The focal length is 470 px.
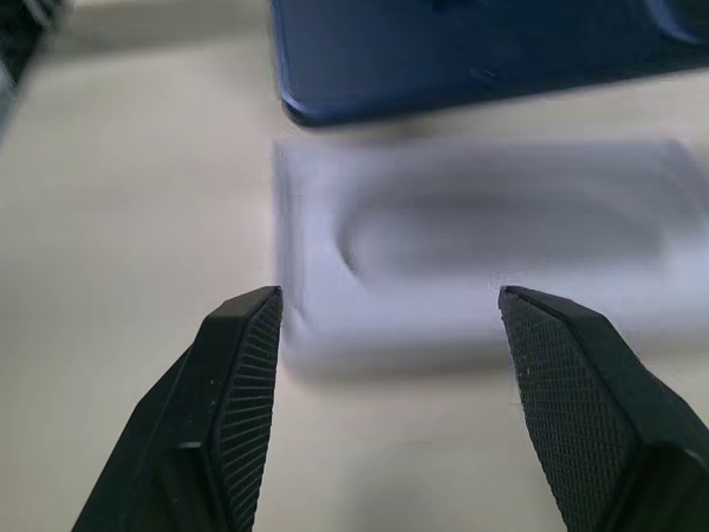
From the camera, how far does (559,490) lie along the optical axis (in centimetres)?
7.3

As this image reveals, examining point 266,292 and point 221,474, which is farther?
point 266,292

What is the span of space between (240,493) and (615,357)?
0.188ft

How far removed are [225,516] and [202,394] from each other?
1.7 cm

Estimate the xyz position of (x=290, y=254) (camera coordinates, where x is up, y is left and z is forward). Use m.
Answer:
(0.004, 0.025, 0.182)

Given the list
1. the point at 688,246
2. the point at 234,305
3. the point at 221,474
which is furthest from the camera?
the point at 688,246

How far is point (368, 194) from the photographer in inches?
7.96

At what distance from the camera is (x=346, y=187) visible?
0.204 m

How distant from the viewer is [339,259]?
18.1 cm

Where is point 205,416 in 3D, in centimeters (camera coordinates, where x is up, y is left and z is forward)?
(-2.0, 1.9, 6.0)

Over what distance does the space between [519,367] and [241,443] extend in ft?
0.184

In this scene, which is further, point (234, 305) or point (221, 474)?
point (234, 305)

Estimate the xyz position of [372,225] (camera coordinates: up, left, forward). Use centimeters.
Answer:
(1.7, -0.8, 19.2)

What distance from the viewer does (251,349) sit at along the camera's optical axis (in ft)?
0.244

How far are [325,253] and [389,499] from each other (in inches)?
3.94

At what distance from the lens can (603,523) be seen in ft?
0.206

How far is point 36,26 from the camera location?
277 millimetres

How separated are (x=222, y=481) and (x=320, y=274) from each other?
4.70 inches

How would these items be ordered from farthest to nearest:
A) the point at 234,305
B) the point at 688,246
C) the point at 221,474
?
the point at 688,246 > the point at 234,305 > the point at 221,474

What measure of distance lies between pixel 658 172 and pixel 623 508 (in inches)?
8.03

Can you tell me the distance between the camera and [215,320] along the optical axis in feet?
0.248

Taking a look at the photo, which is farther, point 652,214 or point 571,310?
point 652,214

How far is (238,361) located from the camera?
0.068m
